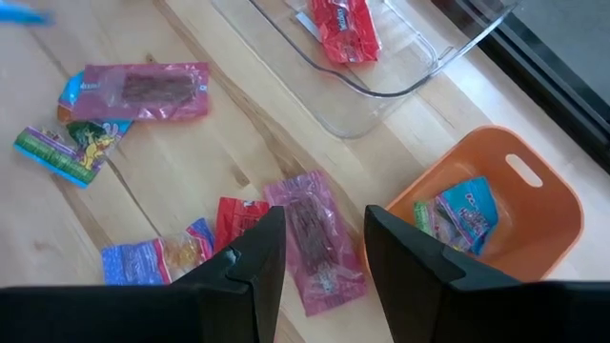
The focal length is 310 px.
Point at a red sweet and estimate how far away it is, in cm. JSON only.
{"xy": [345, 28], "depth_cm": 30.4}
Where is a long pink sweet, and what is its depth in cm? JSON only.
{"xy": [315, 239], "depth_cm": 25.8}
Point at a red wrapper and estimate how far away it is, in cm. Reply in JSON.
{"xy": [233, 221], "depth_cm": 25.9}
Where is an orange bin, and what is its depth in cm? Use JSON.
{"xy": [534, 181], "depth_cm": 24.9}
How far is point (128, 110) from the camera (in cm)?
27.3
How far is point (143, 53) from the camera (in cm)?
29.7
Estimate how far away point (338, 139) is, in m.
0.287
